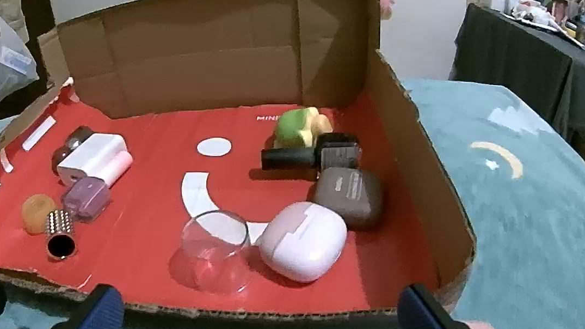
Input: What's the minimum gripper opening that fits around the pale pink earbud case at (303,241) (cm)? Tell me briefly.
Output: My estimate is 4.5 cm.
Input: Tell me the distance between the camera and the brown earbud case at (349,196). (in cm) Tell me briefly.
Output: Approximately 21.8 cm.
Input: How far back from the lens is the cardboard tray at (416,162) (cm)? Tell me briefly.
Output: Roughly 18.7 cm.
Input: the black clip-like gadget at (313,153) vs the pale pink earbud case at (303,241), which is further away
Tell me briefly.
Output: The black clip-like gadget sits farther back.
